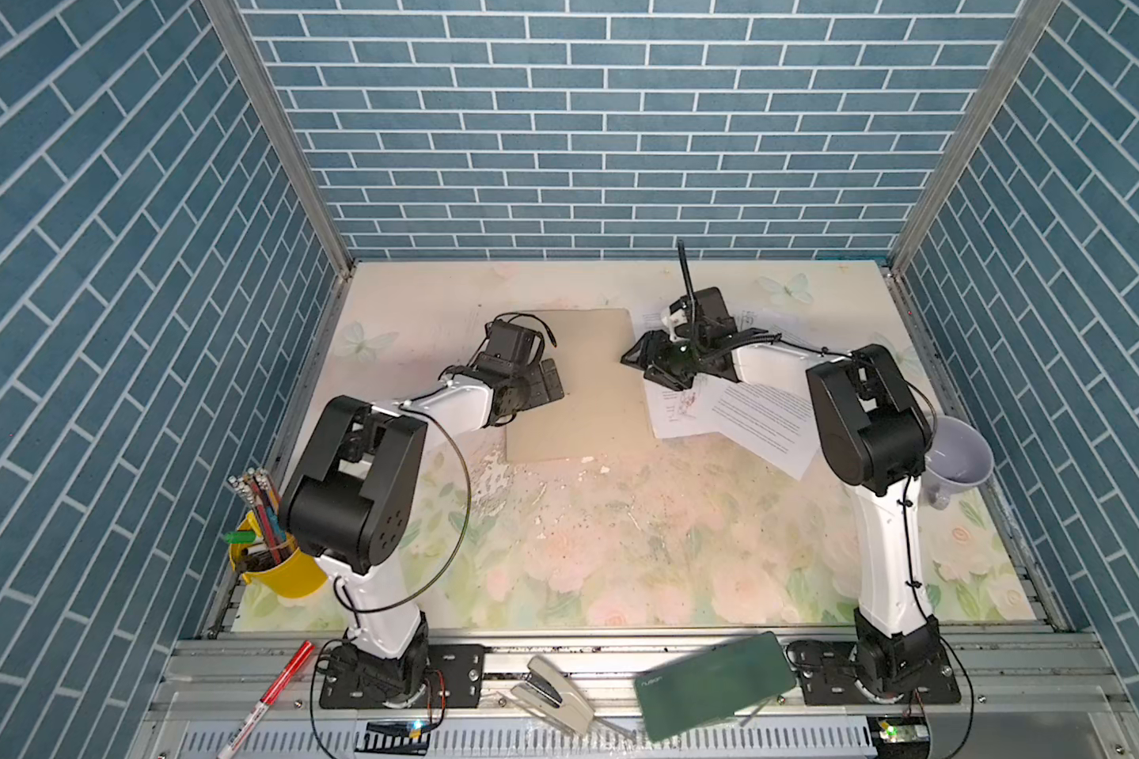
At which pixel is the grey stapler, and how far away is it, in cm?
(546, 689), 72.4 cm
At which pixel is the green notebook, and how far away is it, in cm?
(693, 691), 73.8 cm
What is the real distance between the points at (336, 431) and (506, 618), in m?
0.437
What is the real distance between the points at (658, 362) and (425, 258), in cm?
60.8
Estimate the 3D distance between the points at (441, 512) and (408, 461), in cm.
42.6
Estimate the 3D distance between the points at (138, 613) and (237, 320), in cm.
41.0
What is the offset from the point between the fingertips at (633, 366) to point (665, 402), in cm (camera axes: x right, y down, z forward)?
5.5, 6.2, -1.3
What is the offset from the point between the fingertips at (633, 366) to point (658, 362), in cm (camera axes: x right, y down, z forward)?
3.5, -1.7, -10.0
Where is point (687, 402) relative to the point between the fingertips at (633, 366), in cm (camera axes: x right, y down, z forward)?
9.3, 6.0, -2.2
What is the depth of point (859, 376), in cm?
64.3
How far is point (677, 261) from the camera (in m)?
0.882
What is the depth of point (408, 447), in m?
0.504
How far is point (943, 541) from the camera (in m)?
0.875
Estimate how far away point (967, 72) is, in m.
0.965
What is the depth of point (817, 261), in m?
1.280
